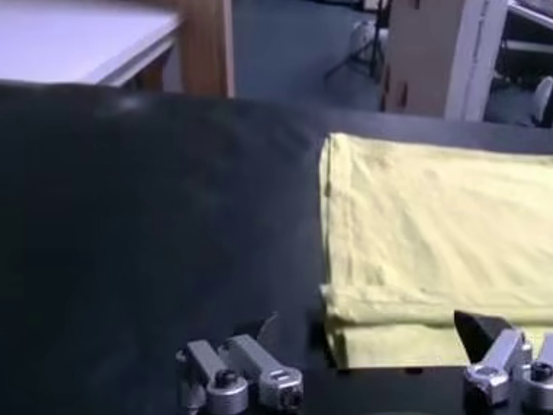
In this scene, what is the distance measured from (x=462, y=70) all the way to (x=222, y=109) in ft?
2.67

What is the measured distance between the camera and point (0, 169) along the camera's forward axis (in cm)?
44.0

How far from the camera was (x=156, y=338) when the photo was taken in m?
0.28

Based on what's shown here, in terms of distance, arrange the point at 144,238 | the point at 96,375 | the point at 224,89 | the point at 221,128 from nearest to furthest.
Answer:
1. the point at 96,375
2. the point at 144,238
3. the point at 221,128
4. the point at 224,89

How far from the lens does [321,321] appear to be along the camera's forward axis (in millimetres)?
292

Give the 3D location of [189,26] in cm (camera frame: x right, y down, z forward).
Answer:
(-19.5, -41.6, 114.4)

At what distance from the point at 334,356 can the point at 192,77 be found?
3.366ft

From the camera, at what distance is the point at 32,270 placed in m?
0.33

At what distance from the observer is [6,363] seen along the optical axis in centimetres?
26.8

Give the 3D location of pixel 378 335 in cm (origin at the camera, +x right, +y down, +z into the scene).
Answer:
(6.1, 7.7, 27.9)

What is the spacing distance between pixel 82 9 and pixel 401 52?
98.0cm

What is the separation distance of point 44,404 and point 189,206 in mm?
182

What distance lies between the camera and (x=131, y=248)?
1.144 feet

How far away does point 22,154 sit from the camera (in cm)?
46.2

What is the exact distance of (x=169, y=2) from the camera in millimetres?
1174

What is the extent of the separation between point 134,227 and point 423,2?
4.167 feet

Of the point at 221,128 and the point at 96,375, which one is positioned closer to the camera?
the point at 96,375

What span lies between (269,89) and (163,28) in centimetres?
208.2

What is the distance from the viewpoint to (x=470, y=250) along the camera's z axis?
0.35 m

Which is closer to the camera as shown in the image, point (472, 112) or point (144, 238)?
point (144, 238)

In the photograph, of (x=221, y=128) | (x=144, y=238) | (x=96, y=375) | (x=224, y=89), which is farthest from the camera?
(x=224, y=89)

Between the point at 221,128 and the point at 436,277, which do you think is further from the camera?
the point at 221,128

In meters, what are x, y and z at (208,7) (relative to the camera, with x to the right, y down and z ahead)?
(-0.146, -0.440, 1.089)
